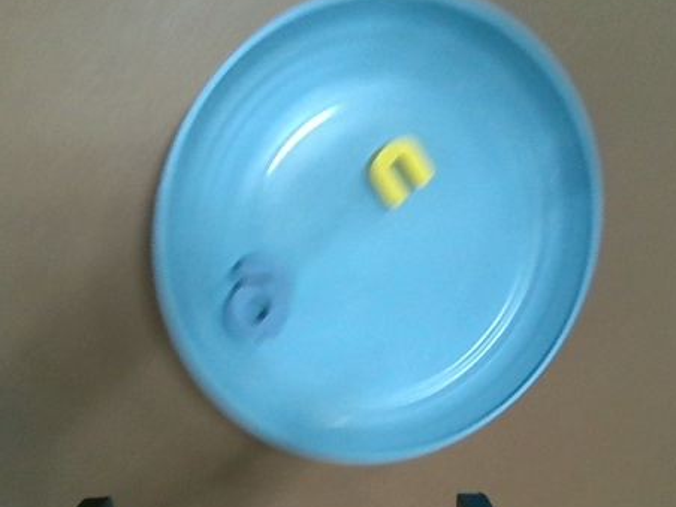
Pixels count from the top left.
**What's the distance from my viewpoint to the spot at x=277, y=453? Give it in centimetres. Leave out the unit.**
26.5

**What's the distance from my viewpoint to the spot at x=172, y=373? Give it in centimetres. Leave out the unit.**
24.4

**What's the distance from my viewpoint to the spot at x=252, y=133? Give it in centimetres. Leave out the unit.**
23.3

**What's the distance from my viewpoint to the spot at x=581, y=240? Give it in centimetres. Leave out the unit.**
27.2

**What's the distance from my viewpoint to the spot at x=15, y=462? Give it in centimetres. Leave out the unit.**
23.0

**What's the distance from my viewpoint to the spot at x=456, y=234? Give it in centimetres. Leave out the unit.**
26.9

